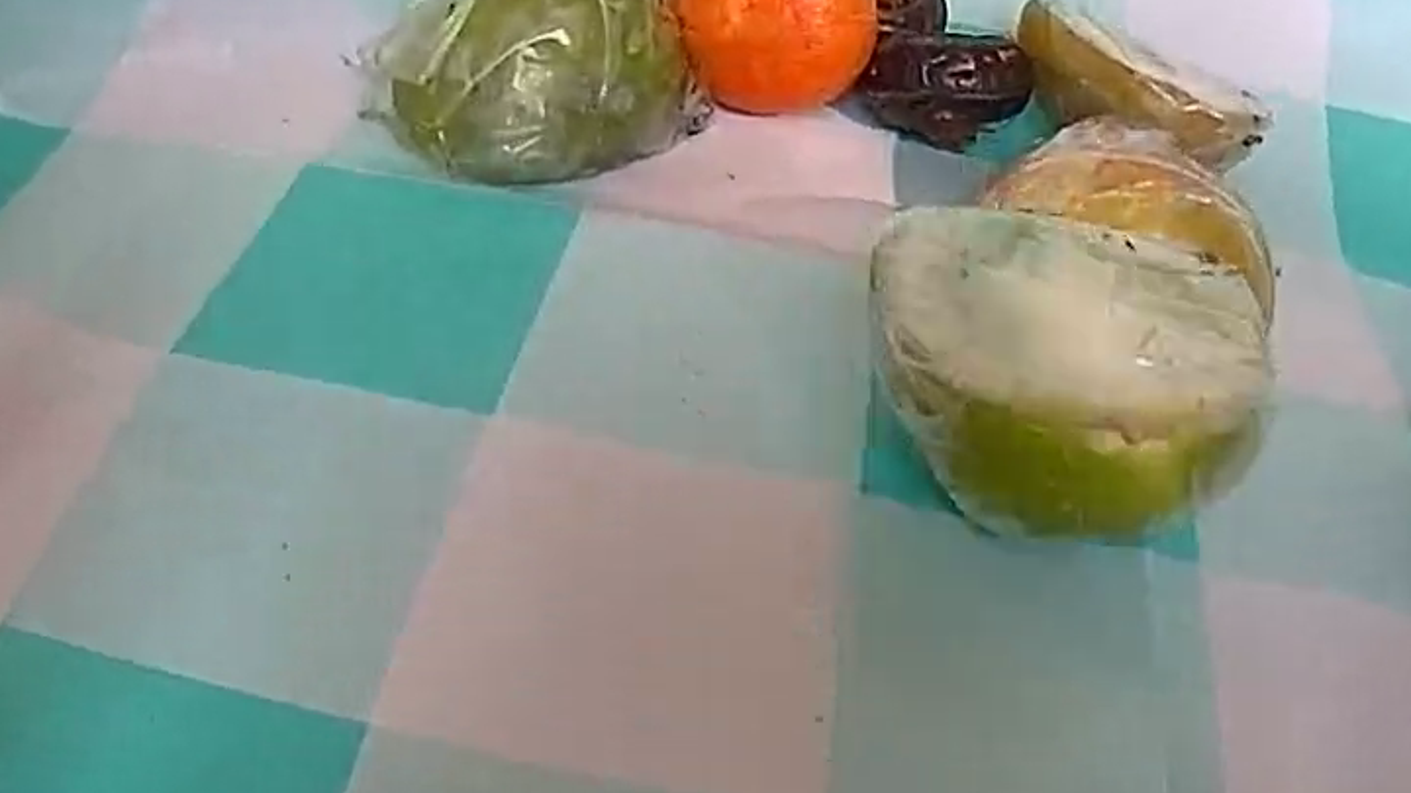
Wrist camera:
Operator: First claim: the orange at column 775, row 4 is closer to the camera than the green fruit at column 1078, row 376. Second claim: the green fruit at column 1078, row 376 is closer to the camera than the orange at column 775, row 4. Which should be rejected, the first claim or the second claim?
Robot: the first claim
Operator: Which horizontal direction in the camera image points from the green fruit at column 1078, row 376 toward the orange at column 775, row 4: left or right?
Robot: left
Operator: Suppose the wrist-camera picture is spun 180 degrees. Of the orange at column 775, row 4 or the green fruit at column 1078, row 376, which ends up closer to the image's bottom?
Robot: the orange
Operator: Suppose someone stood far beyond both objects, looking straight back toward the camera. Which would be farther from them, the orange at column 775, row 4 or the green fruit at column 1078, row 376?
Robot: the green fruit
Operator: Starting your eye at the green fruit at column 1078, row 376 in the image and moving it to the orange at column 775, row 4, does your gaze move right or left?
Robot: left
